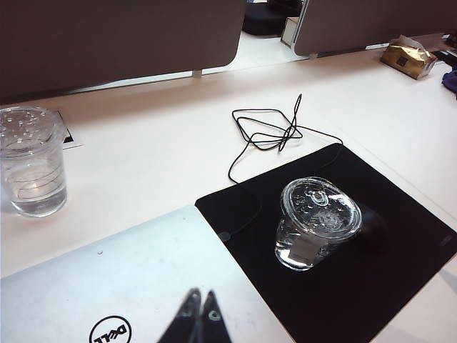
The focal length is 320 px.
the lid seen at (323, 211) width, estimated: 3.7 in
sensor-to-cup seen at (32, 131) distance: 14.8 in
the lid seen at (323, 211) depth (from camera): 15.2 in
